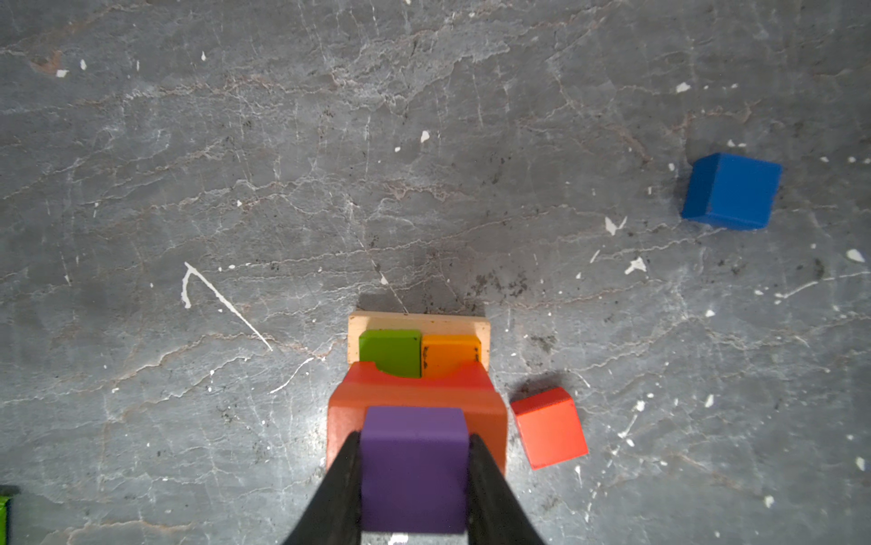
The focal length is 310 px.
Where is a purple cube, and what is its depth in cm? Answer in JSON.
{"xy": [414, 471], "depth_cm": 8.3}
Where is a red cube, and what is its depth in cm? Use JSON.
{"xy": [549, 427], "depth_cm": 15.8}
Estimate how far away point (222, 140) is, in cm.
17.5
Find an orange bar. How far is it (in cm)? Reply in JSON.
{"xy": [450, 353], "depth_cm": 14.4}
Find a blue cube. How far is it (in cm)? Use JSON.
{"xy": [731, 191], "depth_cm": 14.8}
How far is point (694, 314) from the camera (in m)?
0.166
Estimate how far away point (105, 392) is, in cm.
18.6
